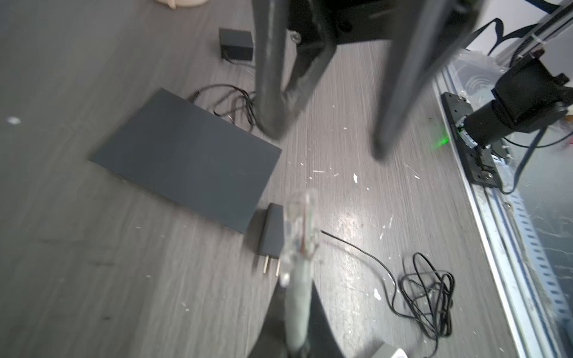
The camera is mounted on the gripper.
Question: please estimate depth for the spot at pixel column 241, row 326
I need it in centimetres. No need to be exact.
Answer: 19 cm

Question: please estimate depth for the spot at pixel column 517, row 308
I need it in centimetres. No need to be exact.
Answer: 28 cm

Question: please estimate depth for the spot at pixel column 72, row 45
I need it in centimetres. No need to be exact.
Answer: 26 cm

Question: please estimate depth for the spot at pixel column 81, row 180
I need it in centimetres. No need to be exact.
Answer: 20 cm

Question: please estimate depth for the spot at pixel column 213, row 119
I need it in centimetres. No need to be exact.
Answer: 24 cm

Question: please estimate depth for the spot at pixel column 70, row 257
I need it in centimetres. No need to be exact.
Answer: 17 cm

